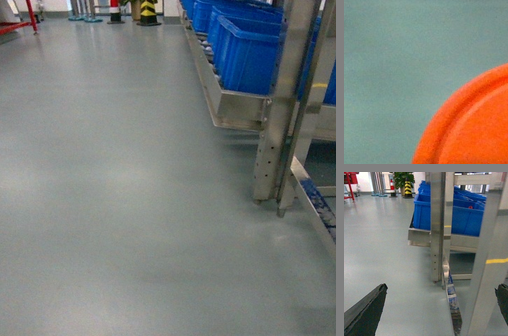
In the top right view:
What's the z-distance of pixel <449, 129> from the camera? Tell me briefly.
About 7.4 centimetres from the camera.
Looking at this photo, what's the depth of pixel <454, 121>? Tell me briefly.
Around 7.4 centimetres.
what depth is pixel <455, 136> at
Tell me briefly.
Looks like 7.3 centimetres.
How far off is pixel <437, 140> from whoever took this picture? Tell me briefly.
7.4 centimetres, roughly.
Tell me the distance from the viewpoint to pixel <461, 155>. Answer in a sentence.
It's 7.3 centimetres away.
